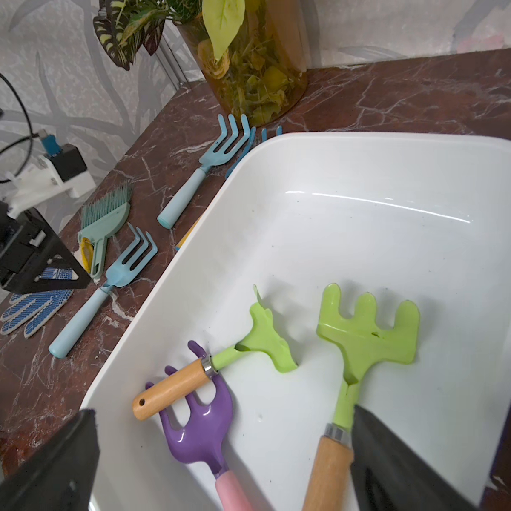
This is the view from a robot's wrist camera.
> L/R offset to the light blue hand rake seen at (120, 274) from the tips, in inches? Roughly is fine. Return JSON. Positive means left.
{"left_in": 6}
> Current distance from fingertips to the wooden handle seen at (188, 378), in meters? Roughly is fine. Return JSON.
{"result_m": 0.18}
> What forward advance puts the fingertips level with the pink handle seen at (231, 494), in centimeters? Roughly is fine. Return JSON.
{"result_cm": 5}
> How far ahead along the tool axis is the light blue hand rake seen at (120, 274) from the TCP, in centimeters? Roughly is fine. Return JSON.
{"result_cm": 31}
